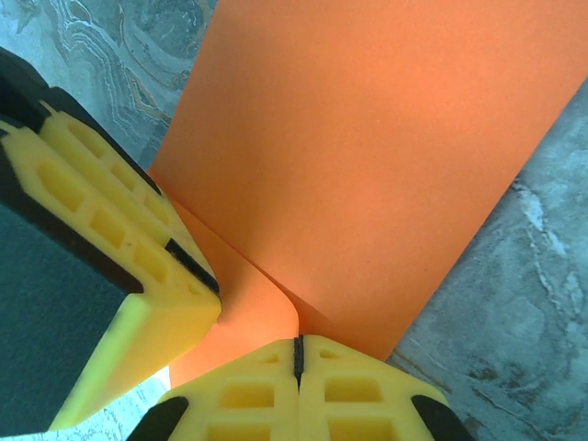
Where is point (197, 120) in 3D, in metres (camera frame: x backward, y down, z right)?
(-0.112, -0.031, -0.030)

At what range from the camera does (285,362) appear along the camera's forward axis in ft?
0.25

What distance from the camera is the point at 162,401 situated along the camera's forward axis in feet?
0.20

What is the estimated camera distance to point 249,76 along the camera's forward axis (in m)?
0.10

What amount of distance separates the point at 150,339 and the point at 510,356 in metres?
0.08

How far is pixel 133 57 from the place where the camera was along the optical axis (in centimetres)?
12.7

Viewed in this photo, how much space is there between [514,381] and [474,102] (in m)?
0.06

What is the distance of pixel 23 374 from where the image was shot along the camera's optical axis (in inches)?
2.48

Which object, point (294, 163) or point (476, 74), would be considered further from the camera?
point (294, 163)

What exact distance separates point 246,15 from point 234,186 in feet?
0.16

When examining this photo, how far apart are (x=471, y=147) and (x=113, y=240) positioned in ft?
0.25

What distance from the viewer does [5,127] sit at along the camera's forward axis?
0.205ft

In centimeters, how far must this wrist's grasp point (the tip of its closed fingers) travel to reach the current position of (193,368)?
3.9

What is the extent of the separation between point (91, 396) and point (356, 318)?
60 millimetres

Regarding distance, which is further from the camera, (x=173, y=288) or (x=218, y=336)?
(x=218, y=336)

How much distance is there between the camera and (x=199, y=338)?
9.9cm

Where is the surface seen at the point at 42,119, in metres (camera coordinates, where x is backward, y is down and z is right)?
(-0.077, -0.022, -0.055)

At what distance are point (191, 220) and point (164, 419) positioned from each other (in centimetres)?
6.5

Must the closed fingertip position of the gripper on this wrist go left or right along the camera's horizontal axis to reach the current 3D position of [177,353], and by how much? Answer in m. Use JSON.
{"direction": "left", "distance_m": 0.032}

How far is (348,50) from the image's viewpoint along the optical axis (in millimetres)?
89

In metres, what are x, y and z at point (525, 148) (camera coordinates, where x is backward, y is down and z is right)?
(-0.074, -0.015, 0.048)

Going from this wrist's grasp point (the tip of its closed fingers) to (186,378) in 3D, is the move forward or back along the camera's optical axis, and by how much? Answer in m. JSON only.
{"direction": "forward", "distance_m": 0.019}

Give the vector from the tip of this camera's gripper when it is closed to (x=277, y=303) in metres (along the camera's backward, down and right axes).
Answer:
(-0.005, -0.013, -0.006)

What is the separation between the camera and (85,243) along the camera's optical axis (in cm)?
6.1
